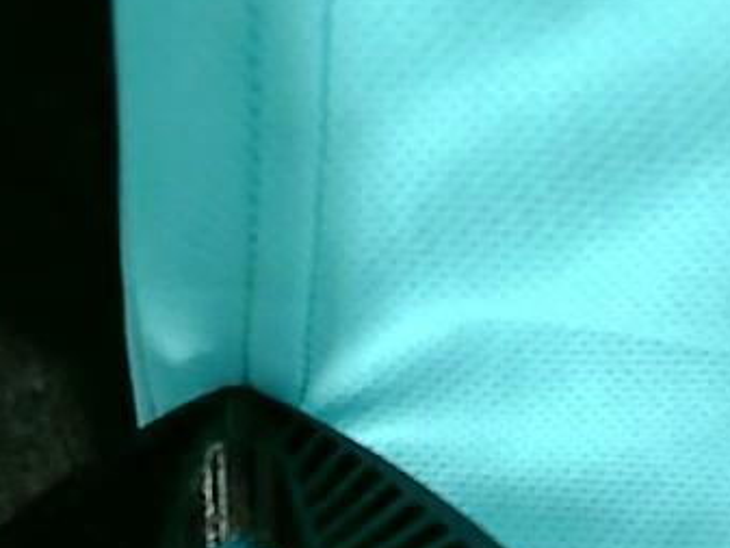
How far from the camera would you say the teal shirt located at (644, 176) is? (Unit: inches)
5.4 in.

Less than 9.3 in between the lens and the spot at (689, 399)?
Yes.

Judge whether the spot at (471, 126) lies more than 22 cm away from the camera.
No.

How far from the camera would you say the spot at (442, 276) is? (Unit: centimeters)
13.8 cm.

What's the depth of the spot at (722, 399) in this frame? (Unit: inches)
6.0 in.

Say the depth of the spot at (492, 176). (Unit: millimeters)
133 mm.

